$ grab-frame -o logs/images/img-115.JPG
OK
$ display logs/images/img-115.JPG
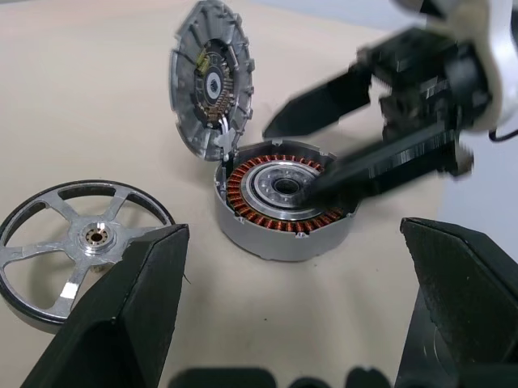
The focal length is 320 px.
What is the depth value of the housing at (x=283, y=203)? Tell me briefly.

Maybe 186 mm.

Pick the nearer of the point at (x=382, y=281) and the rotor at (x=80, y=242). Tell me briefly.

The rotor at (x=80, y=242) is nearer the lens.

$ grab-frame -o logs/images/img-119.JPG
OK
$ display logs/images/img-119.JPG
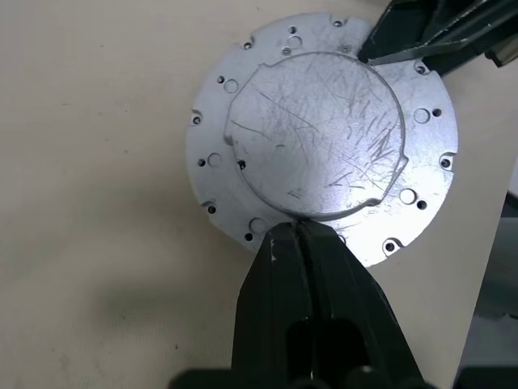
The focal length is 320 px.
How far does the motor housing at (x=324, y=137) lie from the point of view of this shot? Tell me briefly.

About 110 mm from the camera.

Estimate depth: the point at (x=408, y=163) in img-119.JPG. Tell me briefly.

Estimated at 108 mm.

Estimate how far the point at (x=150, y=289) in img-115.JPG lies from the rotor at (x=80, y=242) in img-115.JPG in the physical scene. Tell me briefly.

Straight line: 96 mm.

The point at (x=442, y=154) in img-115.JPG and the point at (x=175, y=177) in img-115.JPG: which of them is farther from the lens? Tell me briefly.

My answer is the point at (x=175, y=177) in img-115.JPG.

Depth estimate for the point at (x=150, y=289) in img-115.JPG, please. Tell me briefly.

Somewhere near 70 mm.

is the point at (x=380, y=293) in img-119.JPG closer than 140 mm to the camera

Yes

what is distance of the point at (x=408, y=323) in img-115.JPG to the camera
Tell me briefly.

About 163 mm.

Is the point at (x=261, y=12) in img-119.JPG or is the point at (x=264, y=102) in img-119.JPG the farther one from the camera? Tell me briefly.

The point at (x=261, y=12) in img-119.JPG.

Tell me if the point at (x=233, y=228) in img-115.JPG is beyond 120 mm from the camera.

Yes

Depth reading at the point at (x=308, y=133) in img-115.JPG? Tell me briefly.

Looks like 214 mm.

